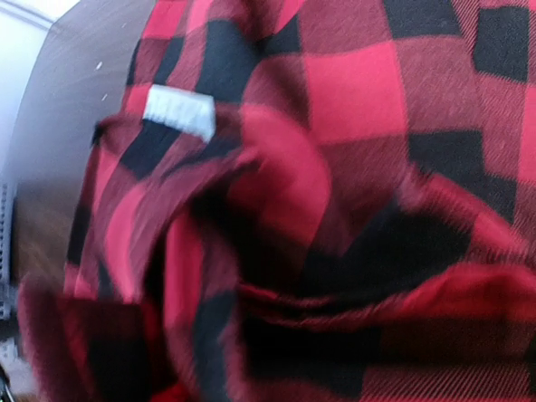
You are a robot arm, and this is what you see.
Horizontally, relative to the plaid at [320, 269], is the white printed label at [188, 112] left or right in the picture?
left
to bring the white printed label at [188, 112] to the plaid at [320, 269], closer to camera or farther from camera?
closer
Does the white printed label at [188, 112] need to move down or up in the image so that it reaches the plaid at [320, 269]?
down
